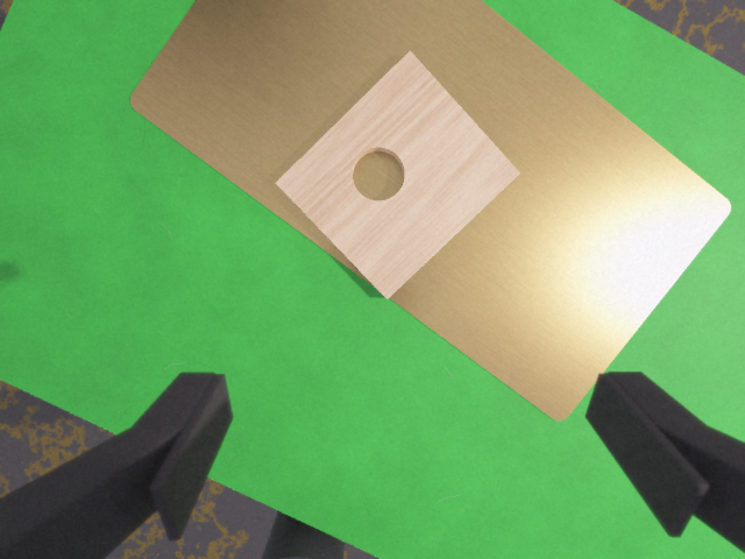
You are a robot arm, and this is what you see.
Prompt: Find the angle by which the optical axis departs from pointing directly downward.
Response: ~4°

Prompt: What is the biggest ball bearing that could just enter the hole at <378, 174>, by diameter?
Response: ~4.8 centimeters

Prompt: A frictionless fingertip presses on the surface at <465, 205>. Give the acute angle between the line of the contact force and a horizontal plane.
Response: ~90°

